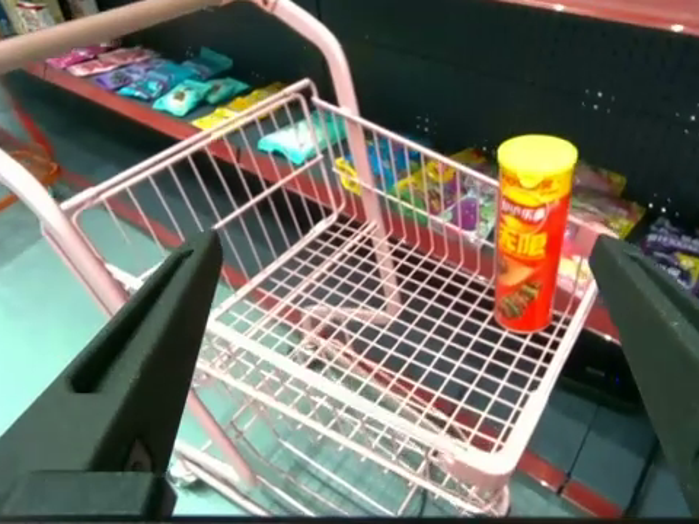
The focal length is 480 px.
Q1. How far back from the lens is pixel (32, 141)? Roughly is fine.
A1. 218 centimeters

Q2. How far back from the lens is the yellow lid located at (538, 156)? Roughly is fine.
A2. 43 centimeters

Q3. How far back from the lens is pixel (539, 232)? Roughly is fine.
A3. 44 centimeters

